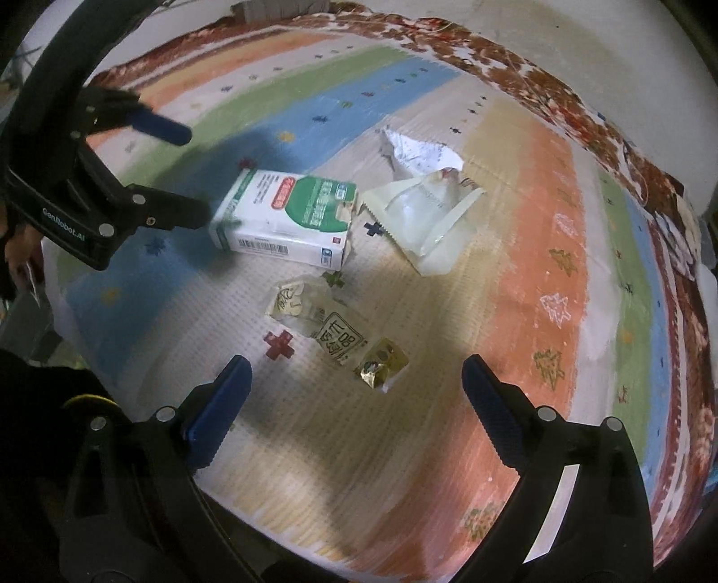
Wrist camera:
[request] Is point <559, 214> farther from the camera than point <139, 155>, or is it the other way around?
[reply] point <559, 214>
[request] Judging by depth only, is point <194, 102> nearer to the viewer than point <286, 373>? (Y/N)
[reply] N
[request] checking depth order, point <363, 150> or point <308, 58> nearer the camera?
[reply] point <363, 150>
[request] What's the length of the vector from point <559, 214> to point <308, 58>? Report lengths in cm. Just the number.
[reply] 53.8
